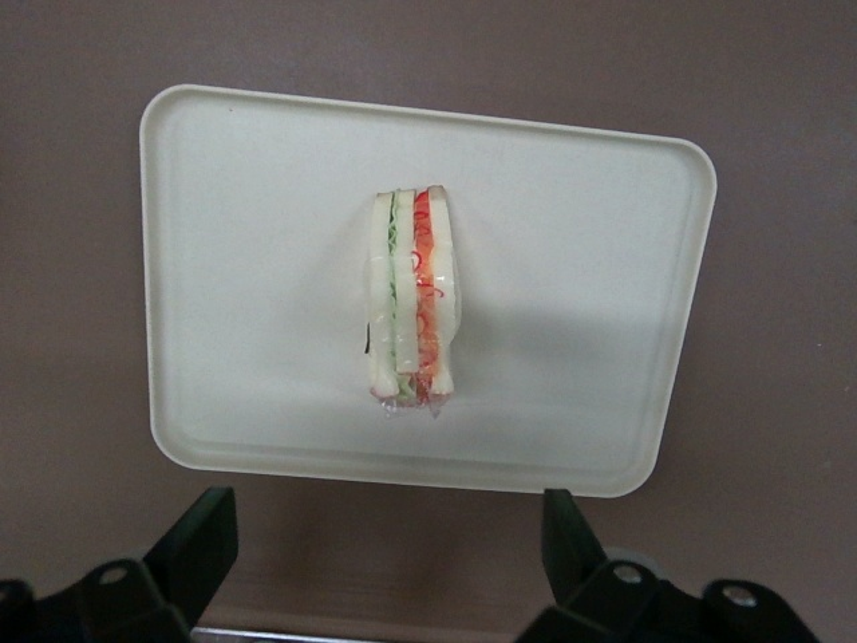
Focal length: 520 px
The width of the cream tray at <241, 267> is 11 inches.
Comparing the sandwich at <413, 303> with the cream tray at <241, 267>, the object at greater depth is the cream tray.
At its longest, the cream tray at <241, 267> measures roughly 15 inches.
